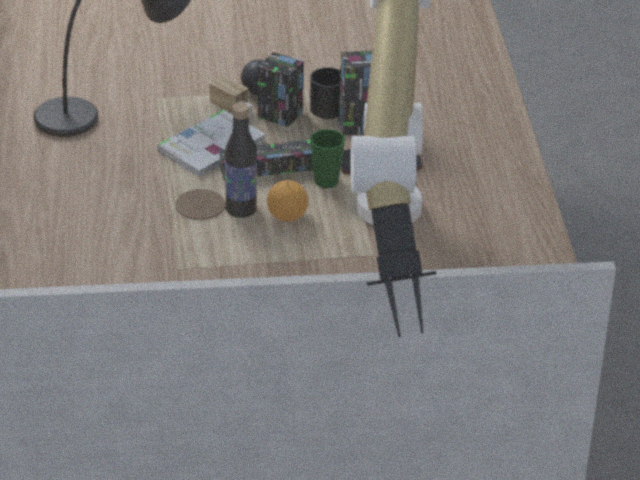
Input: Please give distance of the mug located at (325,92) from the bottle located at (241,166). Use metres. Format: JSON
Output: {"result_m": 0.38}
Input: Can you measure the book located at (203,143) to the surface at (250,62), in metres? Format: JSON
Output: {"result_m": 0.24}
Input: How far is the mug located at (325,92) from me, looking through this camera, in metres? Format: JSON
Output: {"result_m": 3.80}
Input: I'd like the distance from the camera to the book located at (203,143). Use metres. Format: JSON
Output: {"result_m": 3.73}
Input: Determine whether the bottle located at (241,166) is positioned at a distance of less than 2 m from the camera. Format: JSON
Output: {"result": false}
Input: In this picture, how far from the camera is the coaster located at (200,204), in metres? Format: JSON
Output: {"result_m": 3.59}
